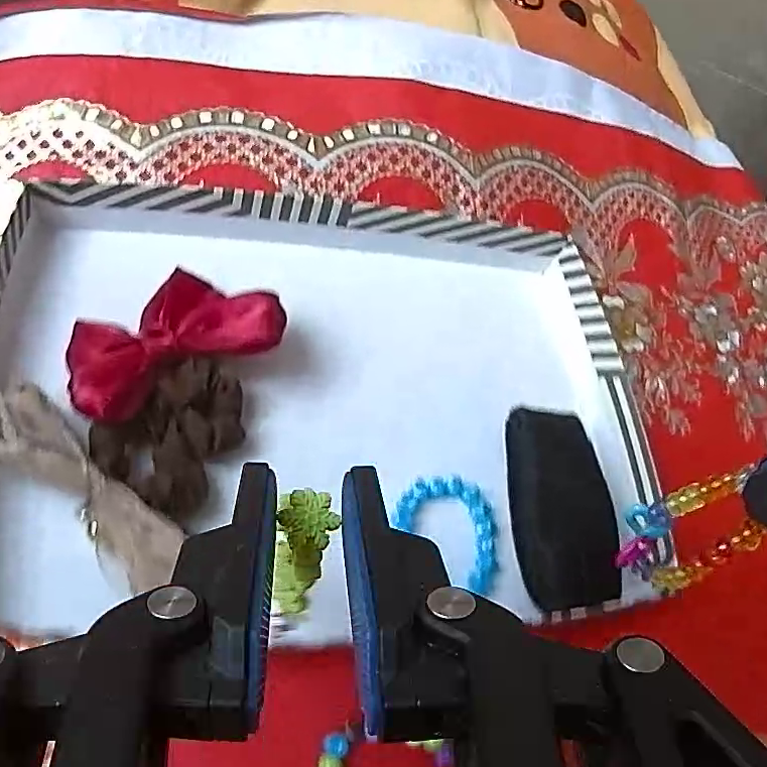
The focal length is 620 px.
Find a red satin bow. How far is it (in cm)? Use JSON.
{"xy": [186, 318], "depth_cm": 29.3}
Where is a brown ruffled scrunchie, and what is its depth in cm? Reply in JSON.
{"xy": [192, 418], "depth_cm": 26.5}
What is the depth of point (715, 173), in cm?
48.8
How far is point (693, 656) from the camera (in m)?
0.259
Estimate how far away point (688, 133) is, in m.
0.490
